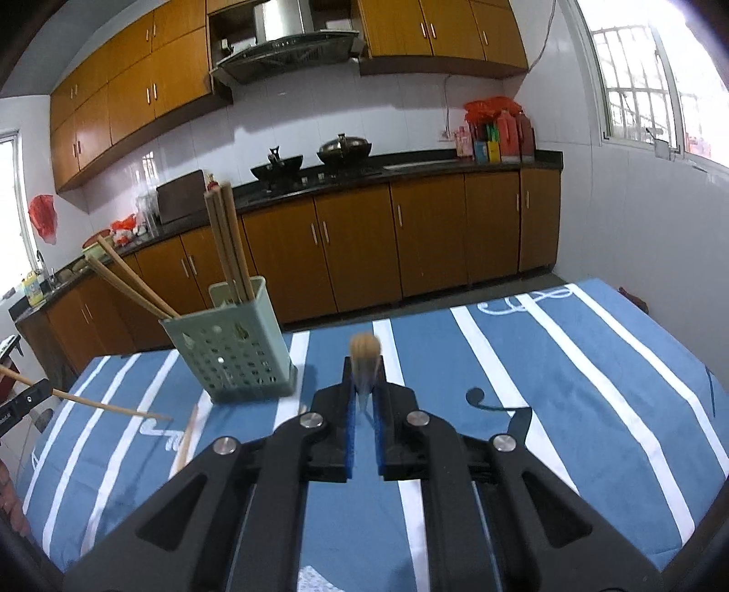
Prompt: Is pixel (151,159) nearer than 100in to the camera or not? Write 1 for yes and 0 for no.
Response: 1

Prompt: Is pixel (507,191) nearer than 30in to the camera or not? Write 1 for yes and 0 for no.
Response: 0

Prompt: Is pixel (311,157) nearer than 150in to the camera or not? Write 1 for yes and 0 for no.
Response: 1

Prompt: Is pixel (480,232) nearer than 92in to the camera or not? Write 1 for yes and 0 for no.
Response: 1

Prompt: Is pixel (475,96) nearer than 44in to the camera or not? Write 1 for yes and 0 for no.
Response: 0

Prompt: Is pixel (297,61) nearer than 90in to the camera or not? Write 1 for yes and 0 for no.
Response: 1

